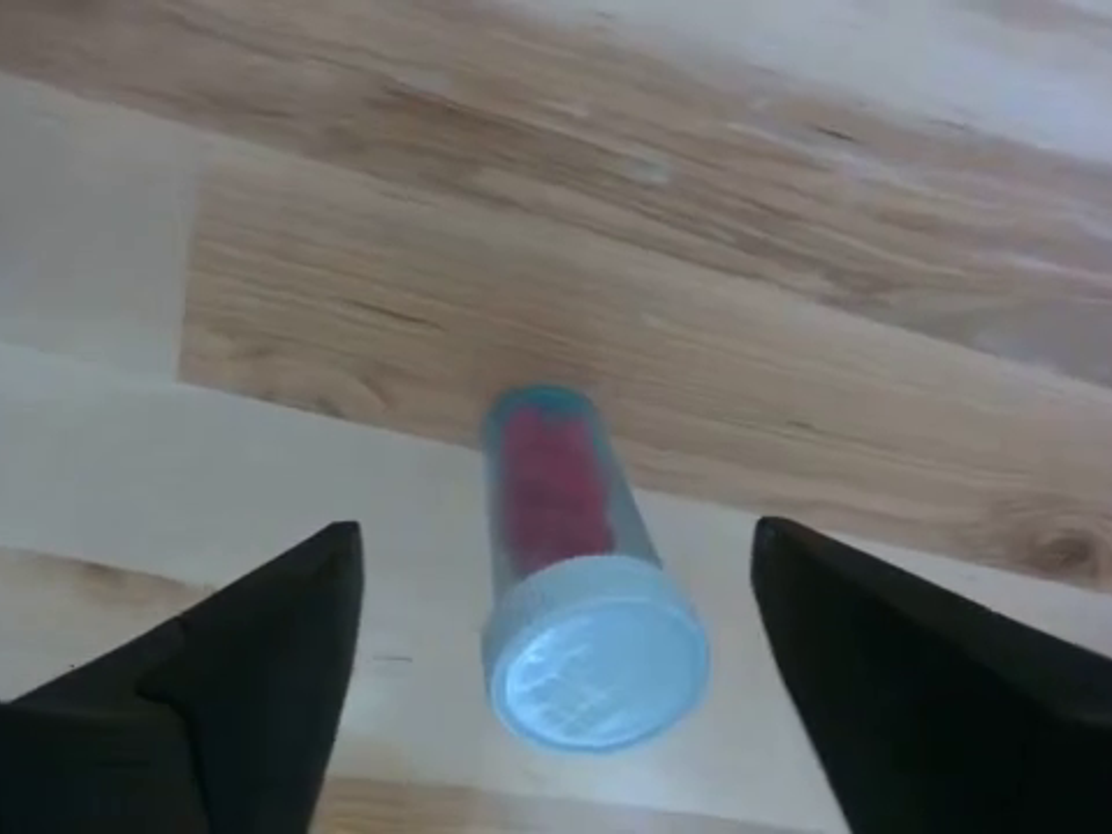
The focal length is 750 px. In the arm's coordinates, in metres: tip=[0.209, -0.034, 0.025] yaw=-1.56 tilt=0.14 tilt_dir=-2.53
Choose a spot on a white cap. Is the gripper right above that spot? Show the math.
White cap: at (580, 608)
Spot straight below the gripper: (558, 555)
Error right in the image: about -0.002 m
Error up in the image: about 0.013 m, after correcting for the viewing angle (in raw pixels, the point is below the landing spot)
Image right, in the arm's axes = (cos(yaw), sin(yaw)) = (cos(-1.56), sin(-1.56)) = (0.011, -1.000)
Image up, in the arm's axes = (-sin(yaw), cos(yaw)) = (1.000, 0.011)
Move = error right * image right + error up * image up = -0.002 * (0.011, -1.000) + 0.013 * (1.000, 0.011) = (0.013, 0.002) m
Goal = tip + move = (0.209, -0.034) + (0.013, 0.002) = (0.222, -0.032) m
Length of the move = sqrt(0.013^2 + 0.002^2) = 0.013 m
Lined up (within 0.02 m)? 0.013 < 0.02, so yes
